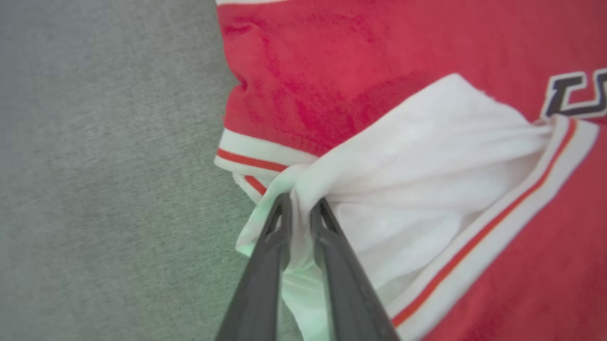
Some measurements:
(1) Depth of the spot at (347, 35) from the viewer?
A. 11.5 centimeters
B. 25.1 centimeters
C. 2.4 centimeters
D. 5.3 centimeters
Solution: A
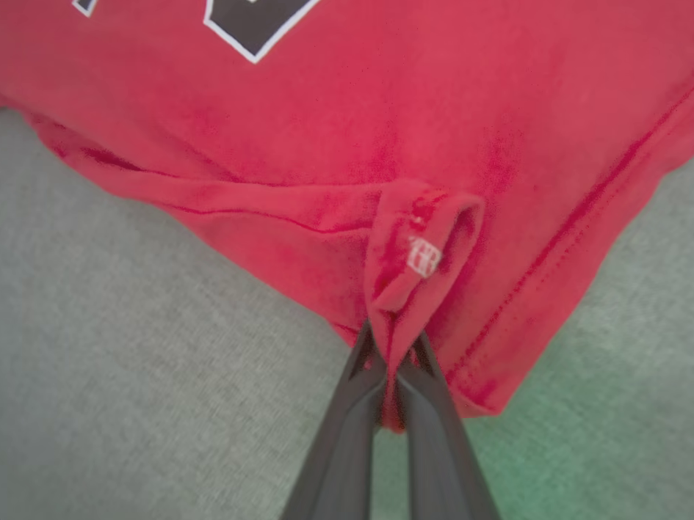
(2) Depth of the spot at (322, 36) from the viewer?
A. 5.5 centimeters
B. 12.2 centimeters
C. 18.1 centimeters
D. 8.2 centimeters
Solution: B
